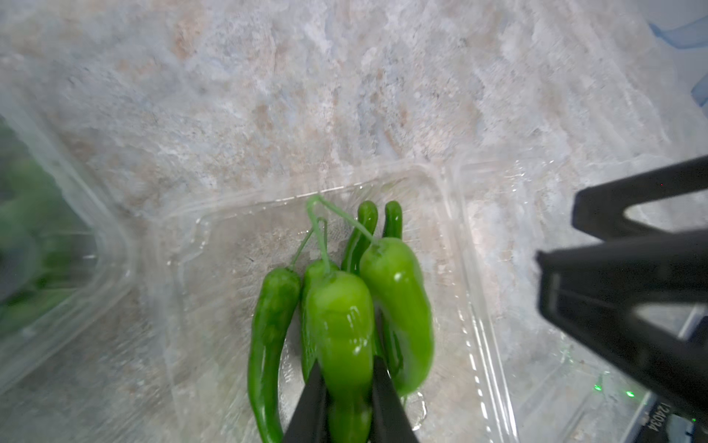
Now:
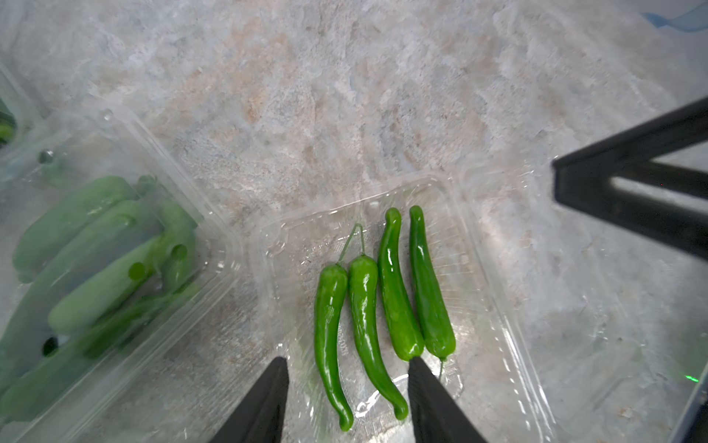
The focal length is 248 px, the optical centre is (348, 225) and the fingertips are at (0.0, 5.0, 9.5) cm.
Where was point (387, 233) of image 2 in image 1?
[358, 231]
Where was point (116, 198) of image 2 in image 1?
out of view
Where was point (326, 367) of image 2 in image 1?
[261, 403]
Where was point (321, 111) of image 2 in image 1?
[283, 59]
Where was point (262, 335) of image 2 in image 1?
[178, 355]
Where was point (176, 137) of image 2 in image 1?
[55, 59]
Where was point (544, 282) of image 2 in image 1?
[520, 300]
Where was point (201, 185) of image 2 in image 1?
[92, 140]
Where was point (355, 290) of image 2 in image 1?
[308, 305]
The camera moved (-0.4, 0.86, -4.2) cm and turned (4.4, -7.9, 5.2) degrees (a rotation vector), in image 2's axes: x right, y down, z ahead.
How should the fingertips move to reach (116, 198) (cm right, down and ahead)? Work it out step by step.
In image 1: out of view, so can't triangulate
Estimated depth ≈ 15.4 cm
Right of the camera = (x - centre x) * depth / focal length = (116 - 348) * 15.4 / 248 = -14.4 cm
Down from the camera = (y - centre y) * depth / focal length = (198 - 225) * 15.4 / 248 = -1.7 cm
Offset = (right, down, depth) - fingertips = (-14.4, -1.7, 15.4) - (0.0, 5.0, 9.5) = (-14.4, -6.7, 5.9) cm
Is that point where the fingertips would close? no
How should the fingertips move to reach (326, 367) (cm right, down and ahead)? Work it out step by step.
In image 1: (261, 403)
Lens distortion: small
Without the rotation = (261, 403) rotated by (-4.4, 7.9, -5.2) degrees = (311, 433)
Parallax in y = 433 - 367 = 66 px
Pixels from centre = 433 - 225 = 208 px
Depth = (focal length * move down - pixels from centre * move ahead) / parallax = (248 * 0.86 - 208 * (-4.2)) / 66 = (213.28 - (-873.6)) / 66 = 1086.88 / 66 = 16.5 cm
Right of the camera ≈ -1.4 cm
Down from the camera ≈ 8.8 cm
Offset = (right, down, depth) - fingertips = (-1.4, 8.8, 16.5) - (0.0, 5.0, 9.5) = (-1.4, 3.8, 7.0) cm
Is that point where the fingertips would close? no
